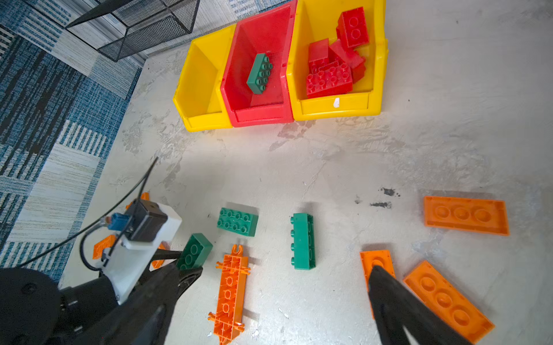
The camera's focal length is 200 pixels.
Question: Express, in the camera's frame, the shift needed to bring the long green lego seen at x=302, y=219 to the location of the yellow bin seen at x=317, y=13: left/right, up/down, forward/back.
Answer: right by 1.4 inches / up by 11.8 inches / forward by 2.5 inches

Question: Which horizontal direction must the orange brick seen at x=458, y=213 itself travel to be centred in the picture?
Answer: left

Question: With the yellow bin seen at x=317, y=13 as the fixed target, is the orange brick seen at x=458, y=213 moved down or up in the image?
Answer: up

Question: With respect to the camera, is the orange brick seen at x=458, y=213 moved farther or closer when it's brought to the yellow bin seen at x=317, y=13?
Answer: farther

